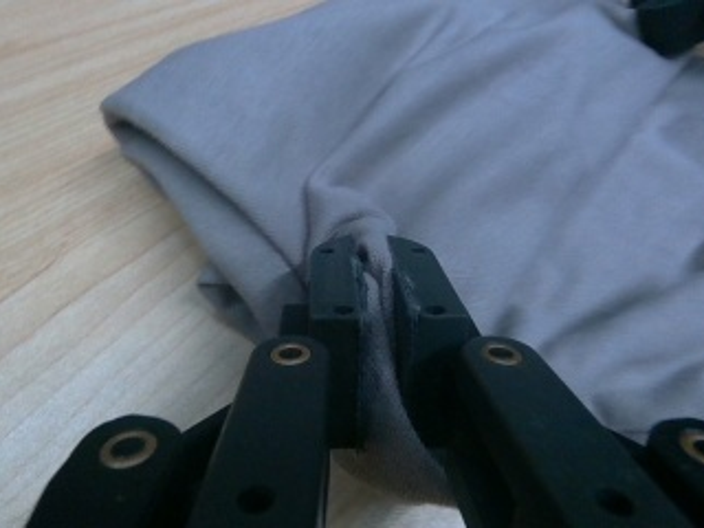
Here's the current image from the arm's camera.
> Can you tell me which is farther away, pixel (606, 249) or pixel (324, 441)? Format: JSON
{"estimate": "pixel (606, 249)"}
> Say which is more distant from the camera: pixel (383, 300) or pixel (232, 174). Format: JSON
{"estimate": "pixel (232, 174)"}
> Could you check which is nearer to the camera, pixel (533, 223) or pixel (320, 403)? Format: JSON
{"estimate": "pixel (320, 403)"}
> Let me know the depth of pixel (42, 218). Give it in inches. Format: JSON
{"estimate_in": 5.3}
